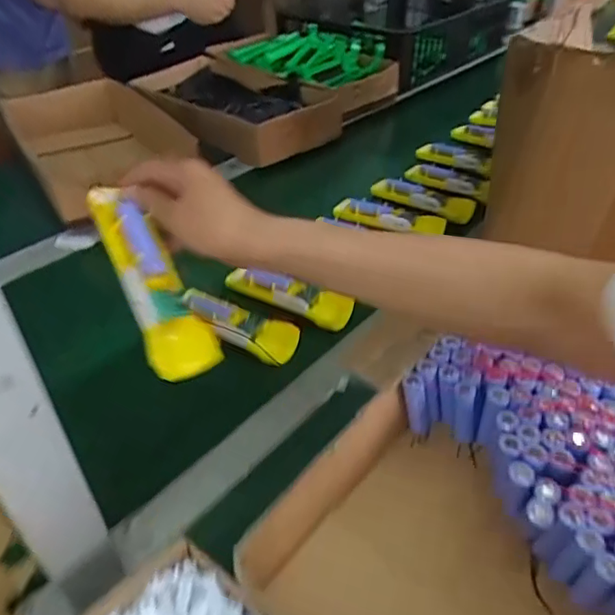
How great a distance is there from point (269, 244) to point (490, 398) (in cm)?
22.6

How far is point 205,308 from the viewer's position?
1.996 ft

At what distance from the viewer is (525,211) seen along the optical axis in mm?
648

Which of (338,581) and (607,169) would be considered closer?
(338,581)

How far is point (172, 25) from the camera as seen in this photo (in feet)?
3.403

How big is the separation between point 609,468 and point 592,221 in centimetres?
28.5

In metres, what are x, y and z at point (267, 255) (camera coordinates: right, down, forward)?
(-0.031, -0.041, 0.425)

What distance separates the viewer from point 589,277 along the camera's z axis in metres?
0.364

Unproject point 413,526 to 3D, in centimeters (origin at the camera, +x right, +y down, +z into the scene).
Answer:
(8.3, 17.2, 42.7)

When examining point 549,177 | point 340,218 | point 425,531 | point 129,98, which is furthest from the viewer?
point 129,98

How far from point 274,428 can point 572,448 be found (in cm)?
25.8

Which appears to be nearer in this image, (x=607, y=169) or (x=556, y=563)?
(x=556, y=563)

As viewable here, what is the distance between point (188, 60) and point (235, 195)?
85.3cm

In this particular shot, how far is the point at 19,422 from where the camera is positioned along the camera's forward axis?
0.903ft

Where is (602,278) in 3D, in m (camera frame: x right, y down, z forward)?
(0.196, -0.019, 0.362)

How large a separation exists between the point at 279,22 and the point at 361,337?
877 mm

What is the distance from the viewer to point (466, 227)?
755 millimetres

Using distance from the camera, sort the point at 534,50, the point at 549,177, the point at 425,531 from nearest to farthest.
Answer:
the point at 425,531 < the point at 534,50 < the point at 549,177

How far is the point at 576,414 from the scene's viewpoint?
0.442 meters

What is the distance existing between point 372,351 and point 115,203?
0.989 feet

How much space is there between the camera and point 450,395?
47.0cm

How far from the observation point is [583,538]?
363mm

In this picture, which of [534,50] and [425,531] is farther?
[534,50]
